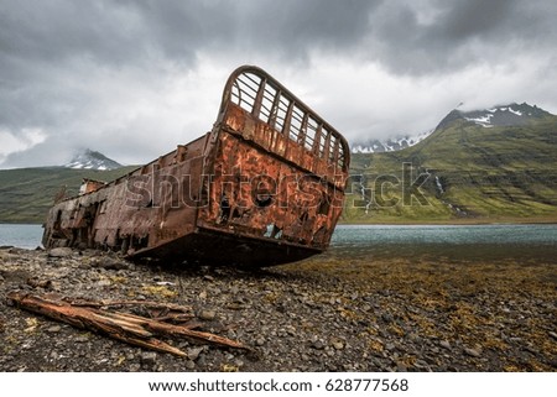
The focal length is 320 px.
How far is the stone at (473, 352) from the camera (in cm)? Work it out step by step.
Edges: (463, 350), (480, 354)
Real size ≈ 27.2 cm
Size in the image = sqrt((480 - 463)^2 + (354 - 350)^2) = 17 px
Distance = focal length * real size / size in the image = 320 * 27.2 / 17 = 512.0 cm
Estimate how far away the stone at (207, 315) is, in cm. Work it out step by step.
Edges: (197, 315), (215, 315)
Real size ≈ 26.3 cm
Size in the image = 215 - 197 = 18 px
Distance = focal length * real size / size in the image = 320 * 26.3 / 18 = 467.6 cm
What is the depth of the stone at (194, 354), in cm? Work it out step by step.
Edges: (187, 349), (204, 349)
Real size ≈ 19.3 cm
Size in the image = 204 - 187 = 17 px
Distance = focal length * real size / size in the image = 320 * 19.3 / 17 = 363.3 cm
